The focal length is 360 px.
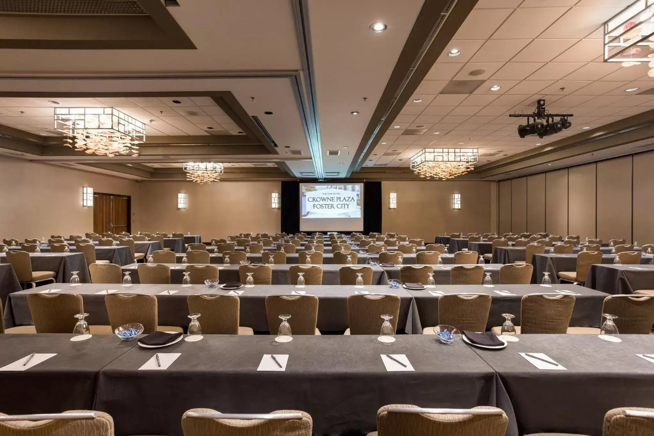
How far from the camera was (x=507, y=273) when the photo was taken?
4957 millimetres

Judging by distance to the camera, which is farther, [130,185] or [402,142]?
[130,185]

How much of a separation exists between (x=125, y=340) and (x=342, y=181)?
16.9m

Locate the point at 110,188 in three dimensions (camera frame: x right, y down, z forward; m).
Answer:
(-10.21, -1.38, 16.75)

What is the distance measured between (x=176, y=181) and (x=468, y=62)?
16.8 m

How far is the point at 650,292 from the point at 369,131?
6.17 meters

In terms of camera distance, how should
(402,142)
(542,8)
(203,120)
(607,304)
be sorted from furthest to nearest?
(402,142) → (203,120) → (542,8) → (607,304)

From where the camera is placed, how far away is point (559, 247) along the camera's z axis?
761 centimetres

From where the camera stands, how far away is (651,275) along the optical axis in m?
5.12

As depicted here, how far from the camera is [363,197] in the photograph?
18.9m

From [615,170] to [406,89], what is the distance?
9918 millimetres

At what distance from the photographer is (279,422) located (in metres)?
1.21

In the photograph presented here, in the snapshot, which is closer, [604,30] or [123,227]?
[604,30]

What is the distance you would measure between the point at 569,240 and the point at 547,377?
11126mm

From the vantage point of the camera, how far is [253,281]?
4.95 metres

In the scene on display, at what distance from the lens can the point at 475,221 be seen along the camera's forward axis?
63.2 feet

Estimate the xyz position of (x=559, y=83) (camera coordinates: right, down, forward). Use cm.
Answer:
(413, -238, 633)

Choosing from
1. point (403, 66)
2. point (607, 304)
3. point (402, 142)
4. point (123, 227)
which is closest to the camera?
point (607, 304)

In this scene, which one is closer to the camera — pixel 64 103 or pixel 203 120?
pixel 64 103

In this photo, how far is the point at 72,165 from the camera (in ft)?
44.8

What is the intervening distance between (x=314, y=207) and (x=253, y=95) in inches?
481

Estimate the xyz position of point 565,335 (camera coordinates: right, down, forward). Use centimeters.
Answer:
(160, 79, 239)

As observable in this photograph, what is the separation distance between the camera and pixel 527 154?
522 inches
